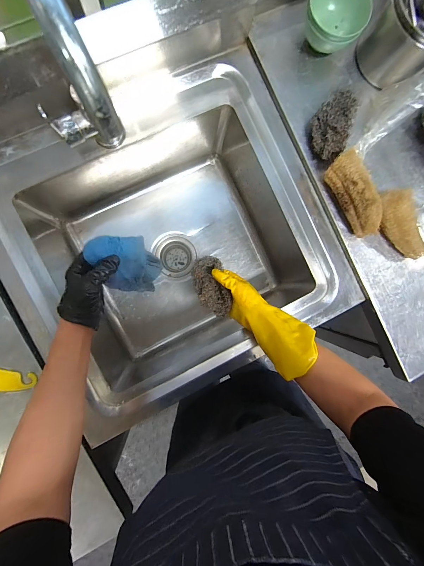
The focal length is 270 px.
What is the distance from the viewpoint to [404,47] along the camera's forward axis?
0.469 meters

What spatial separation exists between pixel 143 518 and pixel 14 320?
0.382 metres

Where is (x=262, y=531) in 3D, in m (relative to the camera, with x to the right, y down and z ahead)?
(0.038, 0.185, 0.200)

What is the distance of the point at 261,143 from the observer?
533 mm

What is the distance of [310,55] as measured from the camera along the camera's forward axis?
1.707ft

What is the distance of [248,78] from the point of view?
0.528 m

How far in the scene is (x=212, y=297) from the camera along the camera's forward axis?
0.529 meters

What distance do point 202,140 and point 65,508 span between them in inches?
27.75

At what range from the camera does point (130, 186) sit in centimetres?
68.7

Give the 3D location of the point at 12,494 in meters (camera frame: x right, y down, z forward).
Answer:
(-0.204, 0.216, 0.275)

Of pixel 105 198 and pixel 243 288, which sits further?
pixel 105 198

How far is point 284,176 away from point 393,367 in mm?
465

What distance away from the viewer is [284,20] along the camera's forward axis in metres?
0.511

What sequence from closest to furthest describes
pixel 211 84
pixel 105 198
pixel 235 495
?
pixel 235 495
pixel 211 84
pixel 105 198

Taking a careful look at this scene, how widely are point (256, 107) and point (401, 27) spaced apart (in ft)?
0.842

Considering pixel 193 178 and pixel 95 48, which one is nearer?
pixel 95 48

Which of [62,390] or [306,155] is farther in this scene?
[306,155]

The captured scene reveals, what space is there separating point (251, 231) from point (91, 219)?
43.1 cm

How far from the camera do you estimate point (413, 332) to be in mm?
554

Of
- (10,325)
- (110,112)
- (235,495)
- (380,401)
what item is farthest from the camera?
(10,325)

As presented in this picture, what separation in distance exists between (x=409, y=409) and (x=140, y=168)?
189.4cm

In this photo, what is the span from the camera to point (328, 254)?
0.544 meters

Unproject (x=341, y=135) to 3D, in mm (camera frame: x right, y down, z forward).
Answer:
(236, -269, 492)
